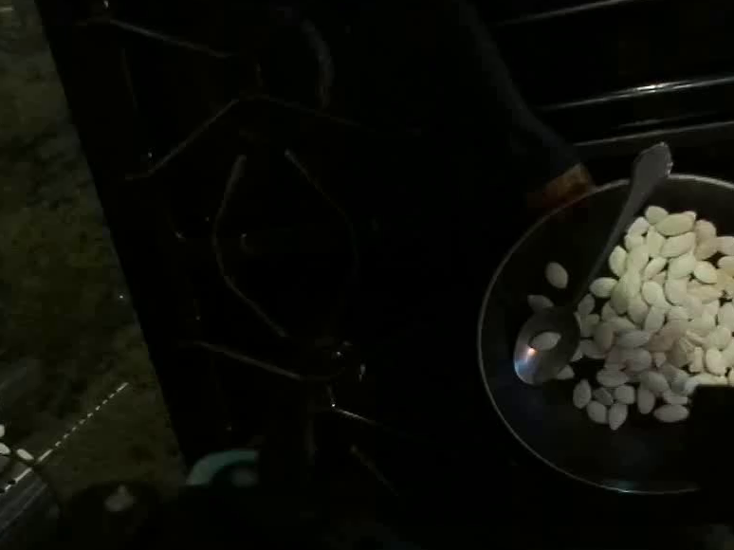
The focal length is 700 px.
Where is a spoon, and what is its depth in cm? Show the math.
Position in the image: (547, 338)
Opposite edges: (523, 380), (668, 148)
Size in the image = sqrt((668 - 523)^2 + (380 - 148)^2) = 274 px
Real size: about 16.8 cm
Depth = focal length * real size / size in the image = 700 * 16.8 / 274 = 42.9 cm
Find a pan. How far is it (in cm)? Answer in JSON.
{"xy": [636, 458], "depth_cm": 45.5}
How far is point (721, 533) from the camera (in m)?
0.507
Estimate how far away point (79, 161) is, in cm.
54.5
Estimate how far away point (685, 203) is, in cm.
39.6
